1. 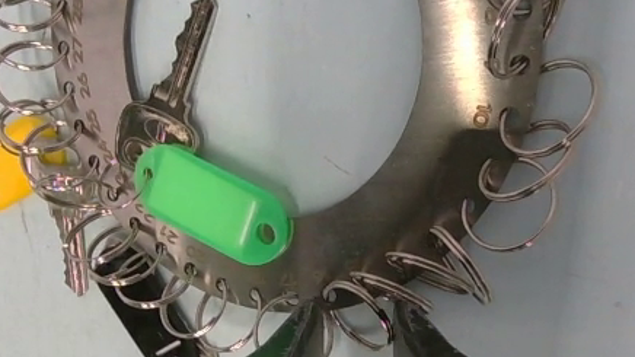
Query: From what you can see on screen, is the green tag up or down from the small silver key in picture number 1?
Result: down
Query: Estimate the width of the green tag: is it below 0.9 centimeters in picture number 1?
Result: No
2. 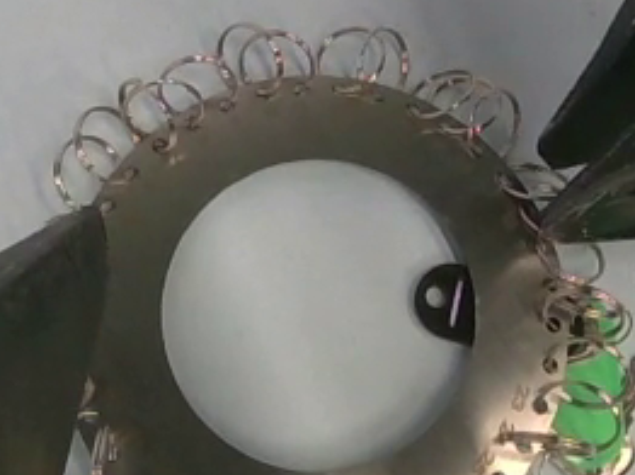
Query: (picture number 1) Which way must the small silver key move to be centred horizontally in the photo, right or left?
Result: right
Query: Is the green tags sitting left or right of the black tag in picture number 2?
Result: right
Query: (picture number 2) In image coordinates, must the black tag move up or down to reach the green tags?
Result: down
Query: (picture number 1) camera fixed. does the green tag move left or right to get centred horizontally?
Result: right
